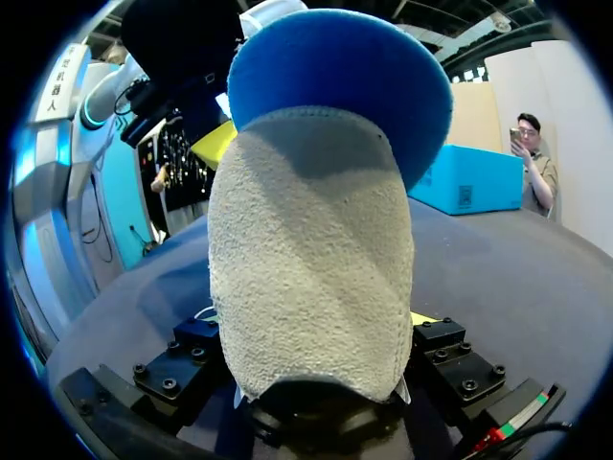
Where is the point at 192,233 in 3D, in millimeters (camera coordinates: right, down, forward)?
(-306, -6, 416)

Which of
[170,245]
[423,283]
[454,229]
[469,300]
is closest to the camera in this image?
[469,300]

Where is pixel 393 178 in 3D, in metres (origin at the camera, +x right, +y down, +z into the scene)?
(0.021, -0.016, 0.054)

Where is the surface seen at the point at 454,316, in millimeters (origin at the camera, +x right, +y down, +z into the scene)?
(106, 64, 125)

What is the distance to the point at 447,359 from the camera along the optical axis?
53 mm

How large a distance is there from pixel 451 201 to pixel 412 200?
144 mm

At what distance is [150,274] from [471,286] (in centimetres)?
42.4

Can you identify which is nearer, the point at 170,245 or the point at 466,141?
the point at 170,245

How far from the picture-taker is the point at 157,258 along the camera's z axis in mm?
291

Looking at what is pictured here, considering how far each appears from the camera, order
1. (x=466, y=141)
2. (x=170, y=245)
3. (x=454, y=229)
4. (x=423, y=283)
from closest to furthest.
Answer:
(x=423, y=283)
(x=454, y=229)
(x=170, y=245)
(x=466, y=141)

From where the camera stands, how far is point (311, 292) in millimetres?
47

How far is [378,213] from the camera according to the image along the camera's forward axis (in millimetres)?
51

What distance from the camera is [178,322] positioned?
14.3 cm

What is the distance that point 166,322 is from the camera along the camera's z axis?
0.141m

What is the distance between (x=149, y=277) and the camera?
224mm

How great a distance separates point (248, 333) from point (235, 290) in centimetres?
1.2

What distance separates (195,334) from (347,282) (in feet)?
0.216

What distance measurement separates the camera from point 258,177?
0.051 meters

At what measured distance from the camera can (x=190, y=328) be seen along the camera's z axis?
2.65 inches

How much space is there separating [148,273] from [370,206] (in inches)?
13.80

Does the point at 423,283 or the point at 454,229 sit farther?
the point at 454,229

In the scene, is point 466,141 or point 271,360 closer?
point 271,360

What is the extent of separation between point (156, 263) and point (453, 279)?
0.439 metres
